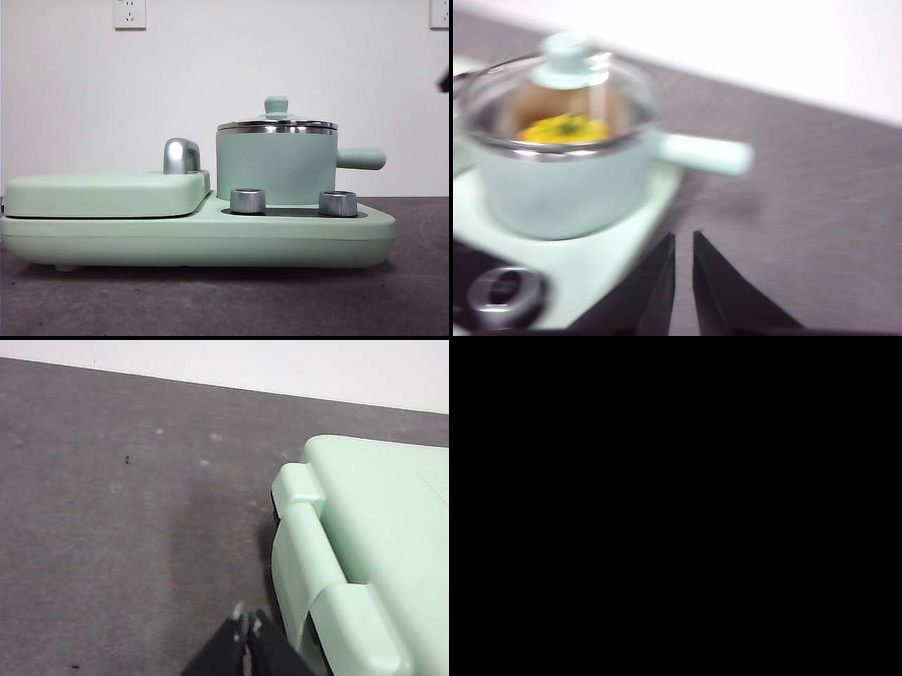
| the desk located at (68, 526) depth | 0.345 m. |
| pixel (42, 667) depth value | 0.242 m. |
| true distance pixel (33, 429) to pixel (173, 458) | 0.142 m. |
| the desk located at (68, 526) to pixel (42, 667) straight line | 0.125 m. |
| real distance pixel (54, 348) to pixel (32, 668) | 0.532 m. |
